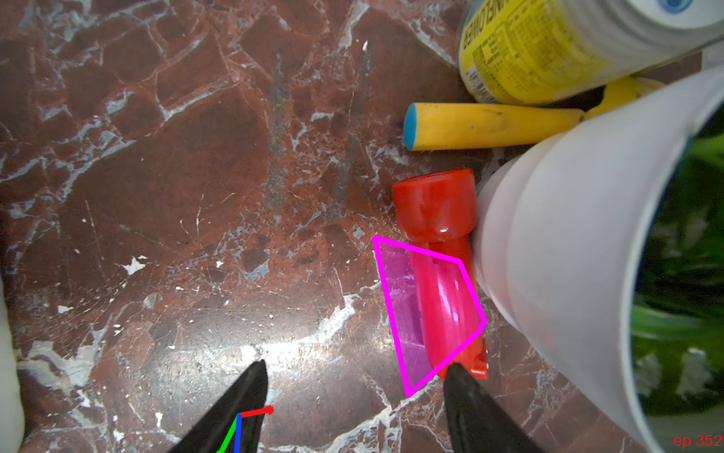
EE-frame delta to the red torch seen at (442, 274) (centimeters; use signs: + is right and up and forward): (5.0, 0.1, 5.7)
